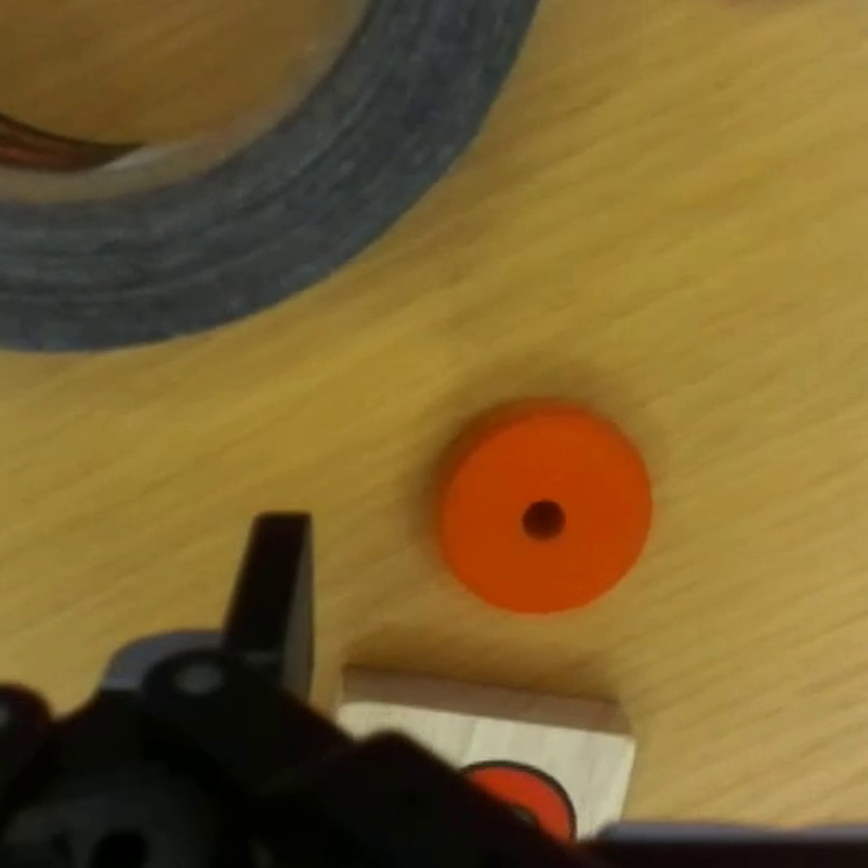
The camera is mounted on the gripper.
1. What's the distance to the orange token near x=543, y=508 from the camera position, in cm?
20.9 cm
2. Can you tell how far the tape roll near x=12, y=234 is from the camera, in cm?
14.8 cm
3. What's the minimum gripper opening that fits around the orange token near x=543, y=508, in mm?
36 mm
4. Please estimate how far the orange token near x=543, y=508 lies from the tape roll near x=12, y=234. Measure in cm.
10.2 cm
